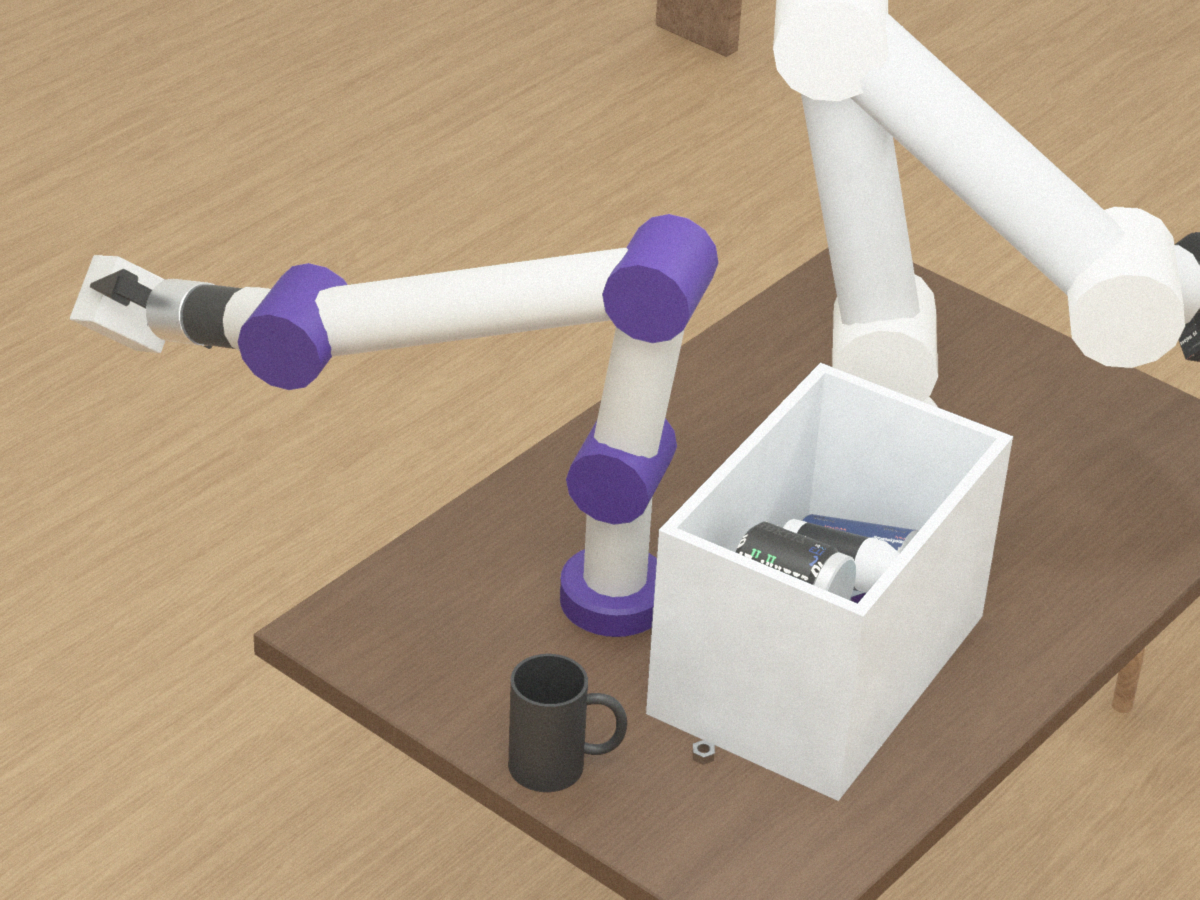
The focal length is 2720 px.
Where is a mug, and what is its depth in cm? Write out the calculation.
Location: (553, 722)
Opposite edges: (566, 787), (569, 658)
Size in the image = √((569 − 566)² + (787 − 658)²) = 129 px
Physical size ≈ 11.6 cm
Depth = focal length × physical size ÷ size in the image = 2720 × 11.6 ÷ 129 = 244.6 cm
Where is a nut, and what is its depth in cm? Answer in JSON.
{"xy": [703, 748], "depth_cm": 246.8}
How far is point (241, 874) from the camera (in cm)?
331.7
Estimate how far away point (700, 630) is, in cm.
241.0
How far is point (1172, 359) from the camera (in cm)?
425.1
